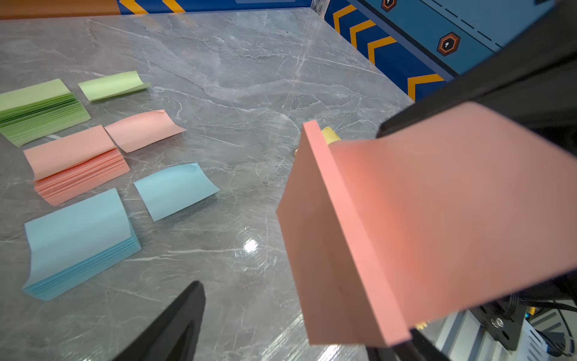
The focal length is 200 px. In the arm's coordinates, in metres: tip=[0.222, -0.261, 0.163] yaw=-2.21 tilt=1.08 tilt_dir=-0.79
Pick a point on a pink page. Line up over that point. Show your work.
Pink page: at (141, 129)
Spot straight below the gripper: (243, 307)
Offset right in the image ≈ -0.164 m
Offset up in the image ≈ 0.199 m
Image right, in the arm's axes = (cos(yaw), sin(yaw)) = (cos(-2.21), sin(-2.21)) = (-0.597, -0.803)
Image up, in the arm's axes = (-sin(yaw), cos(yaw)) = (0.803, -0.597)
Move = offset right * image right + offset up * image up = -0.164 * (-0.597, -0.803) + 0.199 * (0.803, -0.597) = (0.258, 0.013) m
New position = tip + move = (0.222, -0.261) + (0.258, 0.013) = (0.480, -0.248) m
Length of the move = sqrt(0.258^2 + 0.013^2) = 0.258 m
Lined up before moving (within 0.02 m)? 0.258 >= 0.02, so no
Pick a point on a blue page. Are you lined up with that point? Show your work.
Blue page: at (179, 186)
Spot straight below the gripper: (243, 307)
Offset right in the image ≈ -0.095 m
Offset up in the image ≈ 0.123 m
Image right, in the arm's axes = (cos(yaw), sin(yaw)) = (cos(-2.21), sin(-2.21)) = (-0.597, -0.803)
Image up, in the arm's axes = (-sin(yaw), cos(yaw)) = (0.803, -0.597)
Move = offset right * image right + offset up * image up = -0.095 * (-0.597, -0.803) + 0.123 * (0.803, -0.597) = (0.155, 0.003) m
New position = tip + move = (0.222, -0.261) + (0.155, 0.003) = (0.377, -0.258) m
Length of the move = sqrt(0.155^2 + 0.003^2) = 0.155 m
Lined up (within 0.02 m)? 0.155 >= 0.02, so no
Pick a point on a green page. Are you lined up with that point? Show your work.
Green page: at (123, 83)
Spot straight below the gripper: (243, 307)
Offset right in the image ≈ -0.212 m
Offset up in the image ≈ 0.270 m
Image right, in the arm's axes = (cos(yaw), sin(yaw)) = (cos(-2.21), sin(-2.21)) = (-0.597, -0.803)
Image up, in the arm's axes = (-sin(yaw), cos(yaw)) = (0.803, -0.597)
Move = offset right * image right + offset up * image up = -0.212 * (-0.597, -0.803) + 0.270 * (0.803, -0.597) = (0.343, 0.009) m
New position = tip + move = (0.222, -0.261) + (0.343, 0.009) = (0.565, -0.252) m
Length of the move = sqrt(0.343^2 + 0.009^2) = 0.343 m
Lined up (within 0.02 m)? 0.343 >= 0.02, so no
